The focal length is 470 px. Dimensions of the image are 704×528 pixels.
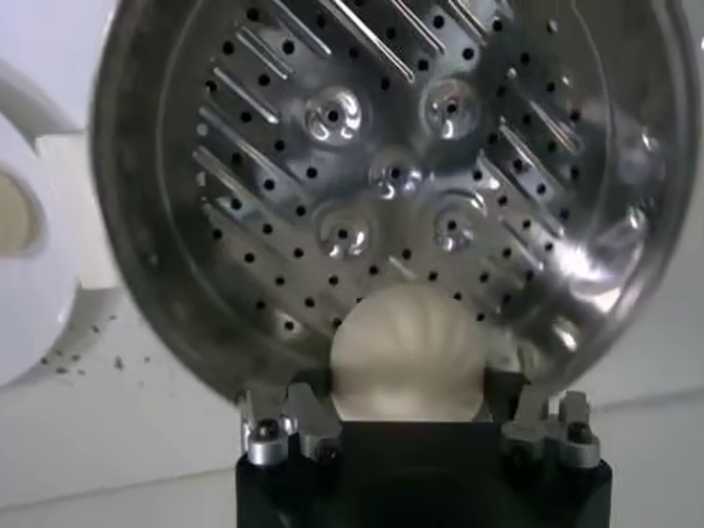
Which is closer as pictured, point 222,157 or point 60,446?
point 222,157

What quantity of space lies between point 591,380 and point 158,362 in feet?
1.515

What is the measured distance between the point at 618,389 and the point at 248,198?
1.528ft

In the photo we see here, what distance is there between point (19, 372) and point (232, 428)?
0.684 ft

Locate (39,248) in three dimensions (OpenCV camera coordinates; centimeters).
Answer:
(-27.2, -1.3, 42.7)

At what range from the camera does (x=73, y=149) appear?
0.221 metres

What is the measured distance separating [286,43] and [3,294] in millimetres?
366

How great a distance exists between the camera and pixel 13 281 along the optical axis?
0.440 m

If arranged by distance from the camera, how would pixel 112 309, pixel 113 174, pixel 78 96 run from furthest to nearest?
pixel 112 309, pixel 78 96, pixel 113 174

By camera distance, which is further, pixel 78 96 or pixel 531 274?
pixel 78 96

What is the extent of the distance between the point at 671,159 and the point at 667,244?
4.4cm

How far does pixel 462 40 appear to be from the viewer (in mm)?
257

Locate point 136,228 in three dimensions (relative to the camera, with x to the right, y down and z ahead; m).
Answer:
(-0.111, -0.018, 0.251)

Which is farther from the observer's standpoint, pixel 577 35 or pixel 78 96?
pixel 78 96

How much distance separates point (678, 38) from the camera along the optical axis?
20.6cm

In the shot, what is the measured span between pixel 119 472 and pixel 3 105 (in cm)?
37.8

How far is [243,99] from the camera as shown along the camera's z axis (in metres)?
0.267

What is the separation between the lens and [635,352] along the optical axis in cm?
49.4

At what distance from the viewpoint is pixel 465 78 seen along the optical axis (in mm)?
264

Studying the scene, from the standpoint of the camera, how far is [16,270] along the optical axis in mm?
436

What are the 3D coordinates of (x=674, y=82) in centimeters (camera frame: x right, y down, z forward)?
(15.3, -8.6, 21.0)

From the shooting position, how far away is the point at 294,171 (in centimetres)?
28.1

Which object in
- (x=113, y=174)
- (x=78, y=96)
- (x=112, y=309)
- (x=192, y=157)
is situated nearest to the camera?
(x=113, y=174)
